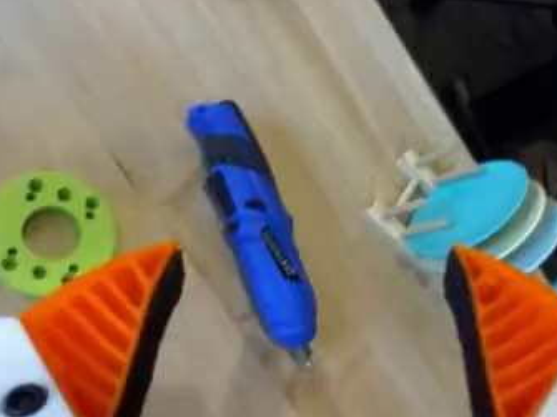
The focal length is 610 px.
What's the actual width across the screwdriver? Around 56 mm, I'd say.
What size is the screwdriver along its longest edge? 219 mm or so.
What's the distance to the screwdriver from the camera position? About 470 mm from the camera.
